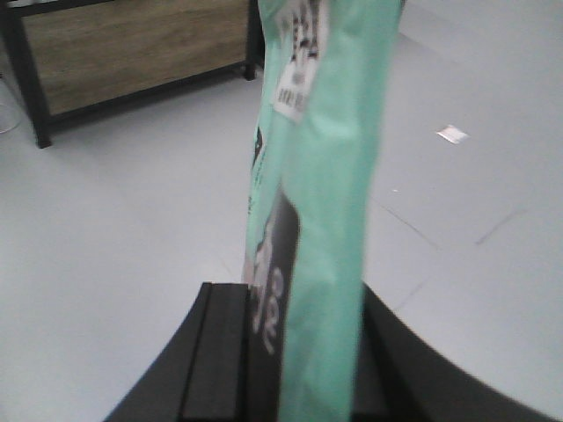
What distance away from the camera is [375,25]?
3.08 inches

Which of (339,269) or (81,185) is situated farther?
(81,185)

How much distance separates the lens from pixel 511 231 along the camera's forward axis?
1594 millimetres

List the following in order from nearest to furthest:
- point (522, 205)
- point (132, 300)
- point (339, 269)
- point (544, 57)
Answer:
point (339, 269) < point (132, 300) < point (522, 205) < point (544, 57)

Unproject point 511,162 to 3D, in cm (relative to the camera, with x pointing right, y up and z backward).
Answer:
(98.7, 15.2, -188.5)

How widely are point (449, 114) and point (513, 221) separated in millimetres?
682

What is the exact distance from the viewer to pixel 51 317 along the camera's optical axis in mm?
1208

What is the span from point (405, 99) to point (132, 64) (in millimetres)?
1279

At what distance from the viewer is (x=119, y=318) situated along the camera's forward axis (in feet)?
4.028

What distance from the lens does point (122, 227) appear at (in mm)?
1459

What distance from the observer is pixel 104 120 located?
1.859 metres

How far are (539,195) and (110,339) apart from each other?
1.639 m

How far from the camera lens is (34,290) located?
49.58 inches

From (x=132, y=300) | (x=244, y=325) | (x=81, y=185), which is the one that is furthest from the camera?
(x=81, y=185)

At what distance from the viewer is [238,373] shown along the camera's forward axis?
0.090 m

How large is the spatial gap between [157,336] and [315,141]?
123.3 cm

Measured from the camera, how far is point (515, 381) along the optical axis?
1.199 metres

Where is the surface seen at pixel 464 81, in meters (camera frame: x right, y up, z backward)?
(0.982, 0.624, -2.350)

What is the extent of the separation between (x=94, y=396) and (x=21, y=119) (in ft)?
3.749

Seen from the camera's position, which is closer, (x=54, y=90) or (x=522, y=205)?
(x=54, y=90)

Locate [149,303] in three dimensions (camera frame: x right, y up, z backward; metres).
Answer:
(-0.383, -0.308, -1.268)

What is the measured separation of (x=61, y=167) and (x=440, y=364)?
5.803ft
